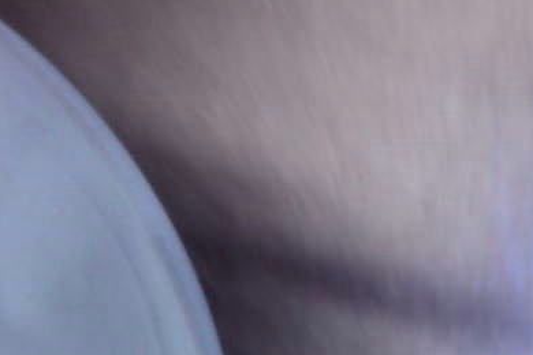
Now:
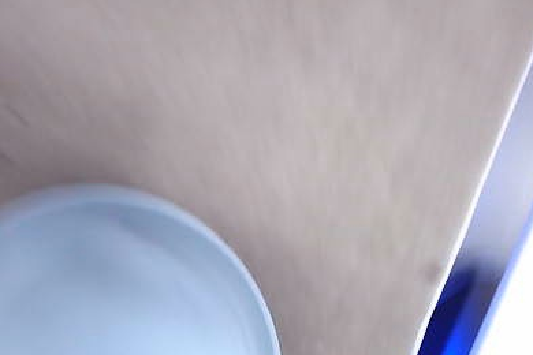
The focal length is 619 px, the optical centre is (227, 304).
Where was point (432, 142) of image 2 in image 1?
out of view
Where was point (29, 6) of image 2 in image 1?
out of view
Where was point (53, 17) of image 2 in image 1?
out of view
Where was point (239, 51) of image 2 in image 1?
out of view
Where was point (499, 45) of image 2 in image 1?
out of view
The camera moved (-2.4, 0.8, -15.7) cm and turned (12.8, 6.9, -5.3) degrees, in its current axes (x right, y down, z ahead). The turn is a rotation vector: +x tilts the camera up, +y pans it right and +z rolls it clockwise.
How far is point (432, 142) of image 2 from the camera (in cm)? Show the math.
In image 1: out of view, so can't triangulate
Depth by eye: about 33.1 cm
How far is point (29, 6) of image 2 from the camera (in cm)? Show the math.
In image 1: out of view, so can't triangulate
Depth by eye: about 36.9 cm
